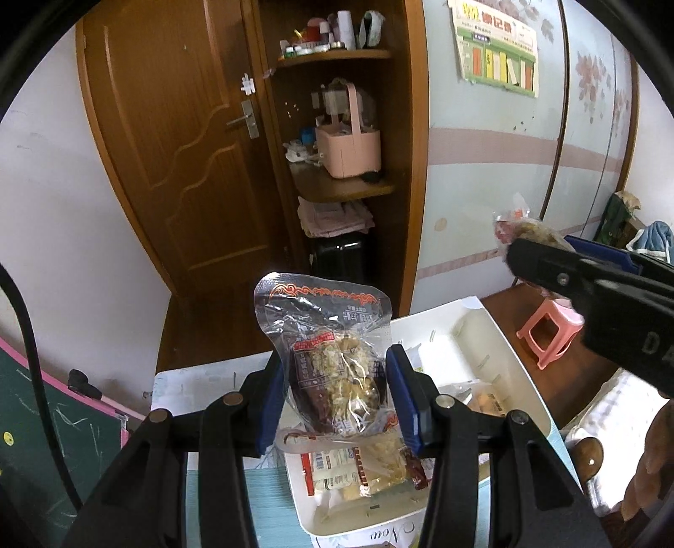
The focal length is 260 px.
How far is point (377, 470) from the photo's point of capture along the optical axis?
0.842 feet

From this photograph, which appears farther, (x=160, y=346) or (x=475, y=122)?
(x=160, y=346)

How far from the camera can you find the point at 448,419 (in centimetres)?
6.7

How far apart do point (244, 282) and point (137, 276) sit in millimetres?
678

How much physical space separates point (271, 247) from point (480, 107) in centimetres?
127.0

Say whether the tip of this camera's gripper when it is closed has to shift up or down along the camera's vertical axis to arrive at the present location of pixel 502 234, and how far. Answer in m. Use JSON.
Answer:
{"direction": "up", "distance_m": 0.061}

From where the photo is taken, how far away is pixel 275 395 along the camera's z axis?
0.287 feet

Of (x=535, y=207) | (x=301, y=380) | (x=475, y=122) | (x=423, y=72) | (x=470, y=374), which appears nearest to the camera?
(x=301, y=380)

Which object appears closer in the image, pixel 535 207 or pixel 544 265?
pixel 544 265

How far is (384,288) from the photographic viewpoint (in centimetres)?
115.6

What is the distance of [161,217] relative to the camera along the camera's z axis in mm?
1144

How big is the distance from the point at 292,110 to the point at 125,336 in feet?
4.235

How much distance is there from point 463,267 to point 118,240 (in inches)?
65.54

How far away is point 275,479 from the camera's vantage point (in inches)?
11.07

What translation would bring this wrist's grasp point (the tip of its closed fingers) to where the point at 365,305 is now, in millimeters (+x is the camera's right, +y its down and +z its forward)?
(16, -24, 7)

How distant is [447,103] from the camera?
0.534m

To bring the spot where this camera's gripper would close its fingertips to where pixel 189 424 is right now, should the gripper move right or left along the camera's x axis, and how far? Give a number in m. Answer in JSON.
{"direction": "left", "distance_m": 0.048}

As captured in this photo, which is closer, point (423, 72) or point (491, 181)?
point (423, 72)

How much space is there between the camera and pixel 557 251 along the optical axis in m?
0.079

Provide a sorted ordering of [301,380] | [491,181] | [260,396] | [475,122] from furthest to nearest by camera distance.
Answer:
[491,181] > [475,122] > [301,380] > [260,396]

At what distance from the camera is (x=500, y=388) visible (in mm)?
309

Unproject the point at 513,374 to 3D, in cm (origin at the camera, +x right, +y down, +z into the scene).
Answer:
(24.7, 12.3, 28.2)

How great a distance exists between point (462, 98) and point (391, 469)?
85.5 centimetres

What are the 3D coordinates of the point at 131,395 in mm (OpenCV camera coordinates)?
(-906, 486, 811)

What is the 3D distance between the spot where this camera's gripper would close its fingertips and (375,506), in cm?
26.6

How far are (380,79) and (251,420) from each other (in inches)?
32.31

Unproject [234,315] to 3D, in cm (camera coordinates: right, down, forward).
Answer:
(-56.0, 16.5, 137.0)
